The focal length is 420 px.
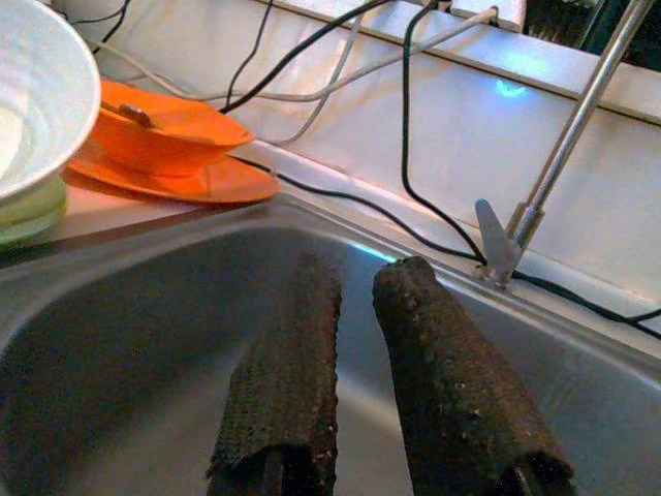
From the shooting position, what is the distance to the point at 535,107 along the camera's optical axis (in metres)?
0.438

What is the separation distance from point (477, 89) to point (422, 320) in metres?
0.445

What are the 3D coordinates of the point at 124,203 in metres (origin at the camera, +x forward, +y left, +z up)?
(0.337, 0.168, 0.032)

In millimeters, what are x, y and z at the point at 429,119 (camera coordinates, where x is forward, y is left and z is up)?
(481, -115, 143)

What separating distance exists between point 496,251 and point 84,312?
1.134 feet

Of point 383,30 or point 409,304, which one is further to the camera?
point 383,30

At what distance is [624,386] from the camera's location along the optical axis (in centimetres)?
36.4

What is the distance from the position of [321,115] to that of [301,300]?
0.481 meters

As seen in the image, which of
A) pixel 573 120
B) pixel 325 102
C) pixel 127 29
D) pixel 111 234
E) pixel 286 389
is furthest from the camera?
pixel 127 29

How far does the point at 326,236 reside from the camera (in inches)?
17.13

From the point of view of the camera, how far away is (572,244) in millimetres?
460

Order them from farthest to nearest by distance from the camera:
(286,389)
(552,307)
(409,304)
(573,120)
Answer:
(552,307) > (573,120) > (409,304) > (286,389)

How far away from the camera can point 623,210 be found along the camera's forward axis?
1.421 ft

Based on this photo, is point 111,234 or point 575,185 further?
point 575,185

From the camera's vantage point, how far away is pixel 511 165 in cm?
46.0

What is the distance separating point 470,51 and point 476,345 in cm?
44.0

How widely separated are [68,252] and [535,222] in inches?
15.74

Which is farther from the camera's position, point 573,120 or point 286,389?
point 573,120

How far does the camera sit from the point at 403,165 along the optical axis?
16.74 inches

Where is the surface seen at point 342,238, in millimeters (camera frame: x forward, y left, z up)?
(436, -13, 4)

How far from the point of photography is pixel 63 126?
0.806 feet

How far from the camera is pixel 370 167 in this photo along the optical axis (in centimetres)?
52.4

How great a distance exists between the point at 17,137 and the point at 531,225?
1.409ft
